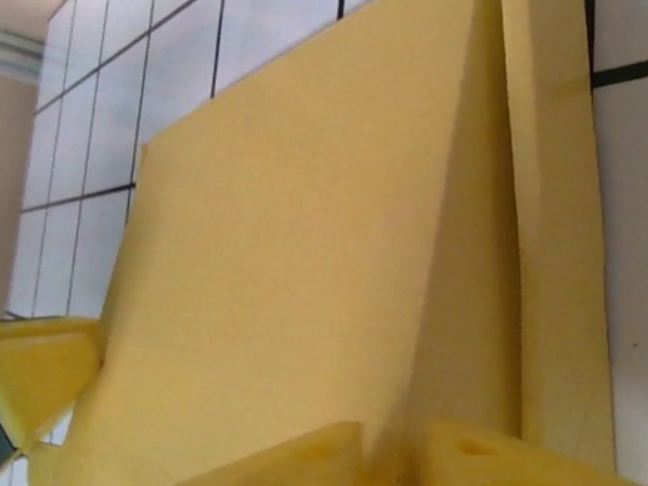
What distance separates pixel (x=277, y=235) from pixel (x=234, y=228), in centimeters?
2.6 cm
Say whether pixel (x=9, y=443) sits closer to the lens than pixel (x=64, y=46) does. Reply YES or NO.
YES
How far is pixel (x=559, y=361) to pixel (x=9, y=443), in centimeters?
18.6 cm
